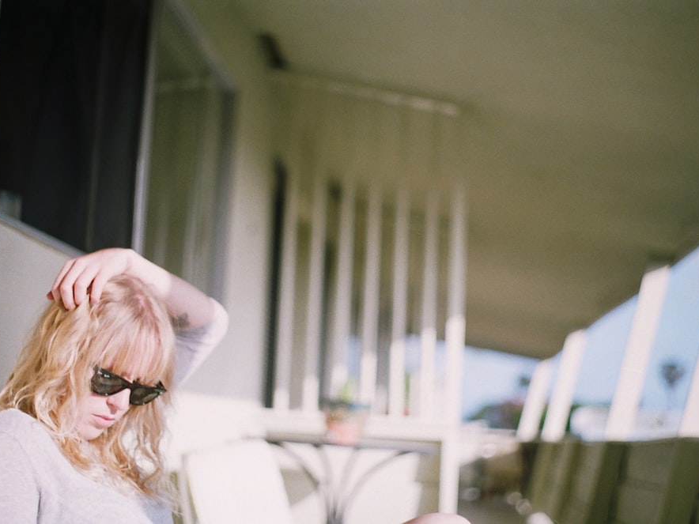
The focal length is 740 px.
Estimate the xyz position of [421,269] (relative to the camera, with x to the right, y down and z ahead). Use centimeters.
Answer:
(82, 8, 857)

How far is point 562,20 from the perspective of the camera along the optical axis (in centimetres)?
313

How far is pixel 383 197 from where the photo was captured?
657 cm

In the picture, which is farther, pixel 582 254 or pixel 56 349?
pixel 582 254

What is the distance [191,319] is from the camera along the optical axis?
1632 mm

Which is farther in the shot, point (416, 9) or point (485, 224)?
point (485, 224)

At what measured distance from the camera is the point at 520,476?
9607 mm

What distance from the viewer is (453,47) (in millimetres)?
3853

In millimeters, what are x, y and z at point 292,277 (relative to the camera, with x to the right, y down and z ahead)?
(-386, 101, 4981)

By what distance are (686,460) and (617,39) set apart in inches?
66.6

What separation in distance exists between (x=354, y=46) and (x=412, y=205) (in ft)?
8.20

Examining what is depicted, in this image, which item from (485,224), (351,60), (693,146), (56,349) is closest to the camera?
(56,349)

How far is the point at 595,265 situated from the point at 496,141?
8.42 ft

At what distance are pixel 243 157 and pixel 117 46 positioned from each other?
1777mm

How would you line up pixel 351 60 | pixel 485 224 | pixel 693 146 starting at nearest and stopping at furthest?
pixel 693 146 < pixel 351 60 < pixel 485 224

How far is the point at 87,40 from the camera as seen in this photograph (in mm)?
2469

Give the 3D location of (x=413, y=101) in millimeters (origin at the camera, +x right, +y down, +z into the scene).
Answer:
(425, -1074, 4976)

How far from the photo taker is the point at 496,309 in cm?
1105

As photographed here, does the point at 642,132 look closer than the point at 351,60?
Yes

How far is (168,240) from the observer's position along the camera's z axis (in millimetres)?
3861

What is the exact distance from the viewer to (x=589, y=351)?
28.9 feet

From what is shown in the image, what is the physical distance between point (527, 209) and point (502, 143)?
1.19 meters

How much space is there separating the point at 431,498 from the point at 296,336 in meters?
3.77
